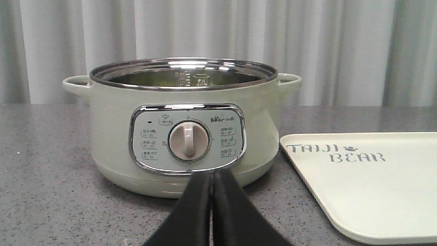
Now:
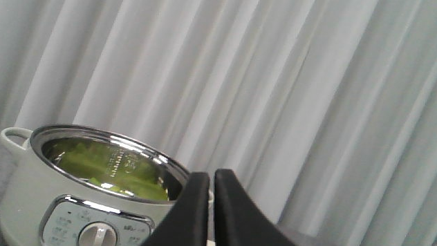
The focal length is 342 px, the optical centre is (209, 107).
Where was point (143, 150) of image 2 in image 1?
[206, 64]
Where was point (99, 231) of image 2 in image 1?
[186, 130]
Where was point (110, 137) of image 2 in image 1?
[169, 64]
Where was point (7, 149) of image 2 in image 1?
[74, 93]
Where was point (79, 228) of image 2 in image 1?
[166, 134]
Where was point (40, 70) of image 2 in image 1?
[87, 40]
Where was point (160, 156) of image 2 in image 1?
[225, 63]
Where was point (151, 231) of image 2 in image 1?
[240, 117]
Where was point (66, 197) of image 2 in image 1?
[142, 108]
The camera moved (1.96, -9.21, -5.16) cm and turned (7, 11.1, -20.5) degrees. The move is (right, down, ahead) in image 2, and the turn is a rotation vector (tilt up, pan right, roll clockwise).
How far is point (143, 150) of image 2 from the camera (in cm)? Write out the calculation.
In image 1: (206, 64)
Lens distortion: small
With the camera's turn undone = (206, 64) rotated by (-7, -11.1, 20.5) degrees = (149, 95)
Disparity in y = 95 - 150 = -55 px
Pixels from centre = 95 - 107 = -12 px
Depth = (focal length * move down - pixels from centre * move ahead) / disparity = (342 * (-9.21) - (-12) * (-5.16)) / (-55) = (-3149.82 - 61.92) / (-55) = -3211.74 / (-55) = 58.4 cm
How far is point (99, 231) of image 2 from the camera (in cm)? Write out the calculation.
In image 1: (186, 130)
Lens distortion: small
With the camera's turn undone = (186, 130) rotated by (-7, -11.1, 20.5) degrees = (104, 151)
Disparity in y = 151 - 231 = -80 px
Pixels from centre = 151 - 107 = 44 px
Depth = (focal length * move down - pixels from centre * move ahead) / disparity = (342 * (-9.21) - 44 * (-5.16)) / (-80) = (-3149.82 - (-227.04)) / (-80) = -2922.78 / (-80) = 36.5 cm
